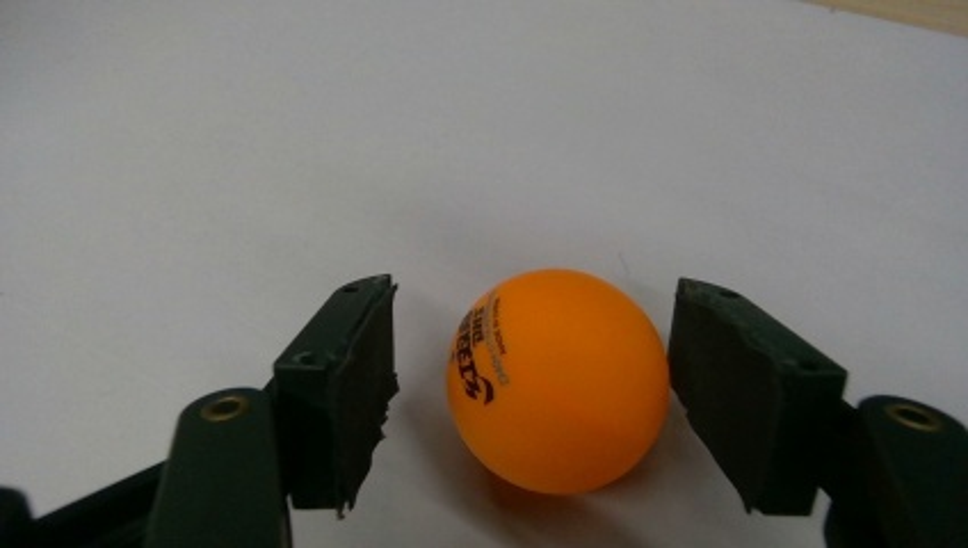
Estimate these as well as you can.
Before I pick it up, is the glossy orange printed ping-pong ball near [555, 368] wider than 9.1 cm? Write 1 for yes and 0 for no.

0

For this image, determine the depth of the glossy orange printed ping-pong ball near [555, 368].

About 7.8 cm

